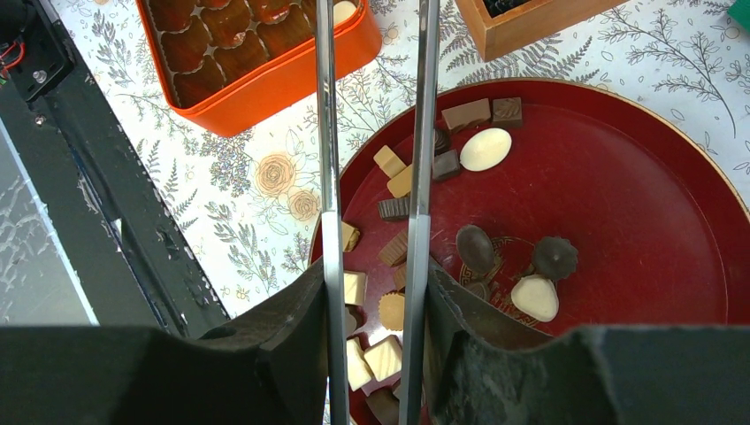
[request] In this view, is the plate at [637, 177] located to the left of the fingertips?
[reply] No.
[request] In the camera's frame, what displacement brings the black rail at [115, 220] to where the plate at [637, 177] is? Give left/right, up/down and forward/back. Use cm. Round it.
[reply] right 45 / up 3 / back 11
